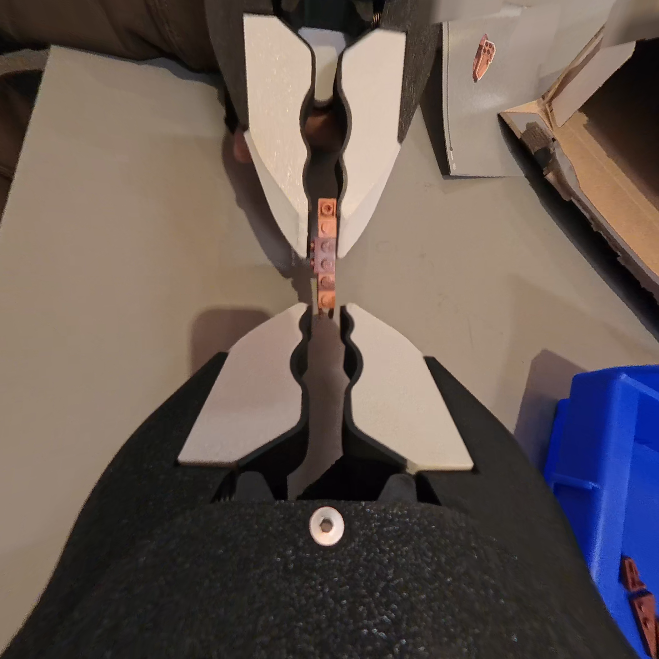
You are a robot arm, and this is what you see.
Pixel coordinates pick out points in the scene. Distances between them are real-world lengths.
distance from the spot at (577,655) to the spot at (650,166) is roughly 41 cm
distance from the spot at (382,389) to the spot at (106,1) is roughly 30 cm
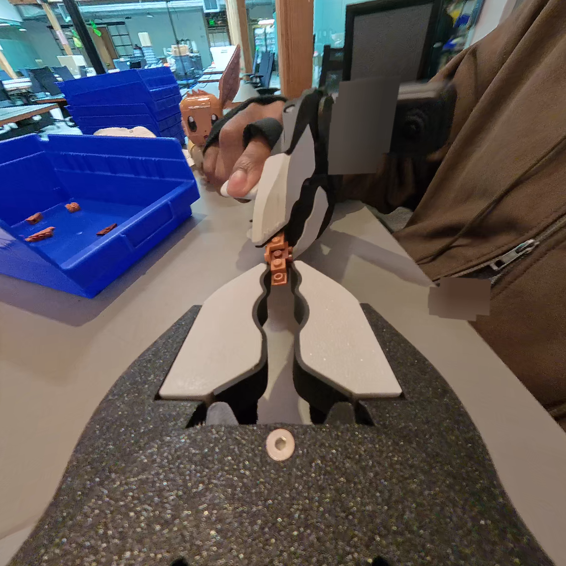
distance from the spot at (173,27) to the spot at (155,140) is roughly 694 cm
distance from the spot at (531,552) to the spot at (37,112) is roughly 328 cm
